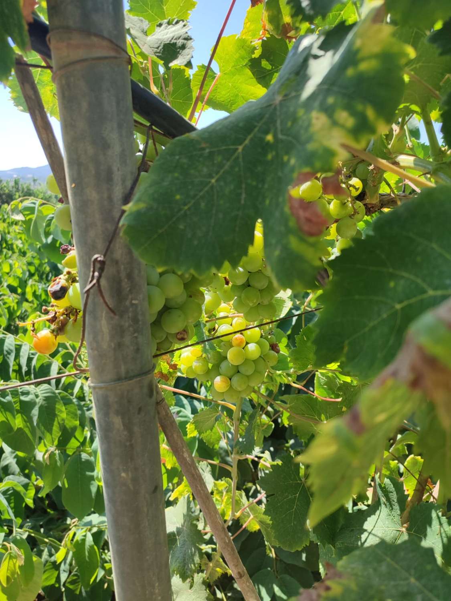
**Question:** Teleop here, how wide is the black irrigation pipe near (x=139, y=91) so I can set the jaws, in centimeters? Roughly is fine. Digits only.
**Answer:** 2

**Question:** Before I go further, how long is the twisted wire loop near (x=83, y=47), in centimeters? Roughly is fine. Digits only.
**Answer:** 5

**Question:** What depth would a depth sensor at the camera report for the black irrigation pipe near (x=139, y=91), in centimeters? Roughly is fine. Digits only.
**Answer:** 46

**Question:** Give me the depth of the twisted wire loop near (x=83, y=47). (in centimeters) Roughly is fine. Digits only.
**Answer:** 41

